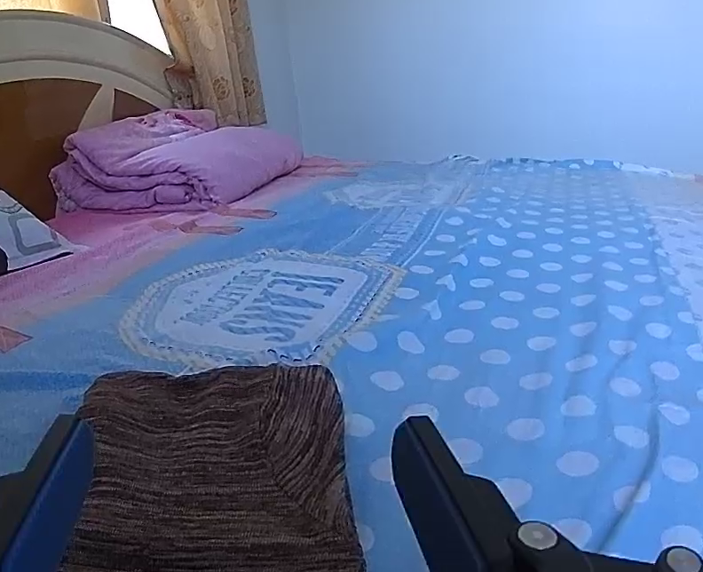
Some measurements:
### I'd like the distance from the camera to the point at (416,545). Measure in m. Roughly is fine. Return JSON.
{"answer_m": 0.29}

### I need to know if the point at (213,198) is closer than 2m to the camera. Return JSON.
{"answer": true}

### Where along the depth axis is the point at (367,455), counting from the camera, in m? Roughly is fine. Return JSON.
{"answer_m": 0.38}

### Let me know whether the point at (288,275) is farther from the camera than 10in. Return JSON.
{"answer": true}

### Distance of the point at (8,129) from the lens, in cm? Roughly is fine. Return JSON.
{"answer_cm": 105}

